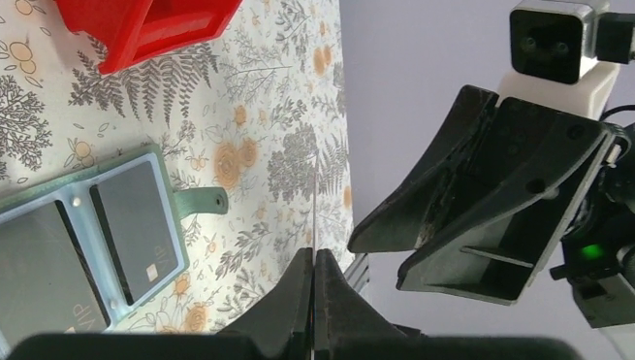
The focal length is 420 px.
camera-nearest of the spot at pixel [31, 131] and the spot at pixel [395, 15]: The spot at pixel [31, 131]
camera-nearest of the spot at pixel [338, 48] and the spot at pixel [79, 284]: The spot at pixel [79, 284]
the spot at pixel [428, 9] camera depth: 69 cm
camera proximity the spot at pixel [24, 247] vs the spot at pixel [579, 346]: The spot at pixel [24, 247]
